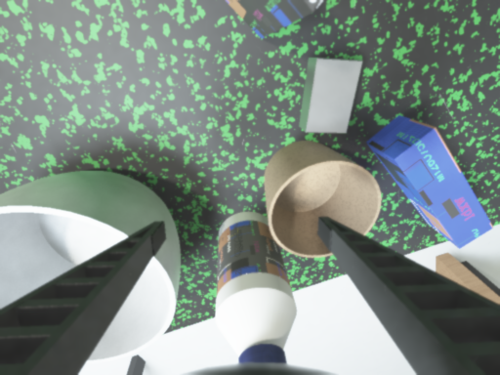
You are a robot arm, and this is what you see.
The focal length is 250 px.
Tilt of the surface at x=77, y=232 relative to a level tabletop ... 0 degrees
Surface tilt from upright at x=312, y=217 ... 6 degrees
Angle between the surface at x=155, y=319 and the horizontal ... 88 degrees
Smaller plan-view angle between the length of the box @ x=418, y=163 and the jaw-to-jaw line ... 46 degrees
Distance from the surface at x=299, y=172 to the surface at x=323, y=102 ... 0.06 meters
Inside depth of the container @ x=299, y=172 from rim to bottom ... 0.06 meters
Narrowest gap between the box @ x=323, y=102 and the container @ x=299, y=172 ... 0.01 meters
